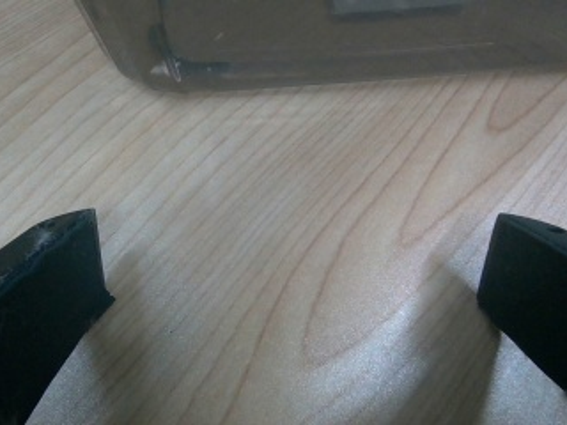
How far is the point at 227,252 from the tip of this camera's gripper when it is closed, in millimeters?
20

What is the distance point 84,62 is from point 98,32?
13mm

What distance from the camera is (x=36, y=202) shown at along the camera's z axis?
4.06 inches

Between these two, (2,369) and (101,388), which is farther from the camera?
(101,388)

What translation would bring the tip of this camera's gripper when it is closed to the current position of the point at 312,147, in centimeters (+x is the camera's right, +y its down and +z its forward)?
(0.8, -2.7, 0.5)

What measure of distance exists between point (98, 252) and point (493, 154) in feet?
0.380

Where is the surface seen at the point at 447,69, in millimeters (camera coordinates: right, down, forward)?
(56, -49, 135)

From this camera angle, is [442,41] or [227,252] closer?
[227,252]

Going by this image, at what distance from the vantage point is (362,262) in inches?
4.13

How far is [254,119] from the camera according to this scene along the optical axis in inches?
4.77

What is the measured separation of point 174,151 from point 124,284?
0.042 m

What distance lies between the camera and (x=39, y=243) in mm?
67

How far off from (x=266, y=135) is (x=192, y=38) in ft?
0.152

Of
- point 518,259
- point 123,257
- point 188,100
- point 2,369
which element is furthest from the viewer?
point 188,100

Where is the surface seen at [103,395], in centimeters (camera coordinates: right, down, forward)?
(-4.2, 4.3, 8.6)

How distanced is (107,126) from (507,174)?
123 mm

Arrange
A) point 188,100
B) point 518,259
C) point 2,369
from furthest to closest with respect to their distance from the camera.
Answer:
point 188,100
point 518,259
point 2,369

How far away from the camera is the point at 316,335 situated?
96 mm

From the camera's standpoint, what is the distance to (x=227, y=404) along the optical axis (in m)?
0.088

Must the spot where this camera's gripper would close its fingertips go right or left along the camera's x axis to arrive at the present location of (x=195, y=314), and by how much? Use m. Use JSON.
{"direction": "left", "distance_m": 0.023}

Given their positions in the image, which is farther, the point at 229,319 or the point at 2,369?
the point at 229,319

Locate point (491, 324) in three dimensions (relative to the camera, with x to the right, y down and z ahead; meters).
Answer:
(0.052, 0.028, 0.101)

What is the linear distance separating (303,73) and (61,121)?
0.079 meters

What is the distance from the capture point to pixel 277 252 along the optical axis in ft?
0.342

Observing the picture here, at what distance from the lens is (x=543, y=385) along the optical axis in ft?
0.313

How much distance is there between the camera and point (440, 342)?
0.098 m

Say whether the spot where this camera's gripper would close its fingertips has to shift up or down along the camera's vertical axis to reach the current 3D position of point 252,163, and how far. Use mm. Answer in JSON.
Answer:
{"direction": "up", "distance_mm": 22}
